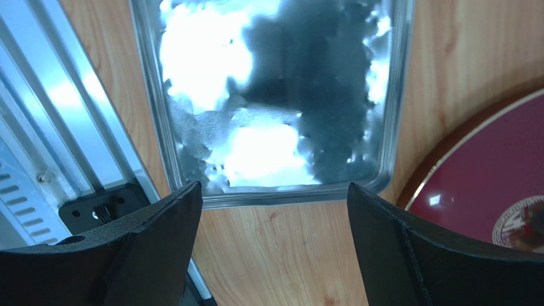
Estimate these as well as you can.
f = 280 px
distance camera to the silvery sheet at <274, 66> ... 20.5 cm
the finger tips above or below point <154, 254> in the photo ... Above
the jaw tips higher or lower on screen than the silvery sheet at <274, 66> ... Lower
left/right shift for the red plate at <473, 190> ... Right 18.4 cm
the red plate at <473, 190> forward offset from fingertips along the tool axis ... 5.9 cm
